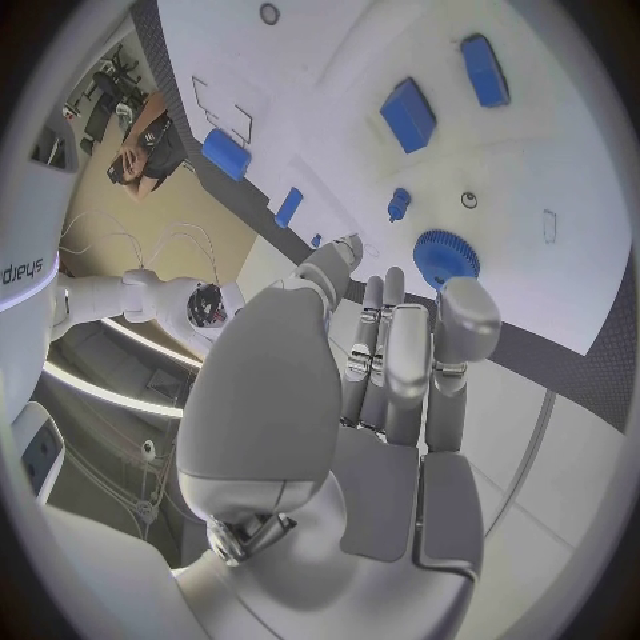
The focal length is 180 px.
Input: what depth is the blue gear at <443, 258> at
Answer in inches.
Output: 4.6 inches
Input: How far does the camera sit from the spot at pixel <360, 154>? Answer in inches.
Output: 4.1 inches
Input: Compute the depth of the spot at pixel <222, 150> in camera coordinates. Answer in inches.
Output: 6.3 inches
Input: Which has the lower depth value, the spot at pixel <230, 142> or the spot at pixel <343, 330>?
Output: the spot at pixel <230, 142>
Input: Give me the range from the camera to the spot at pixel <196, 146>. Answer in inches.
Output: 10.0 inches
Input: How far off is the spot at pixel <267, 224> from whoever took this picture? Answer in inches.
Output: 18.2 inches
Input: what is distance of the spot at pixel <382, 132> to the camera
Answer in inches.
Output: 3.2 inches
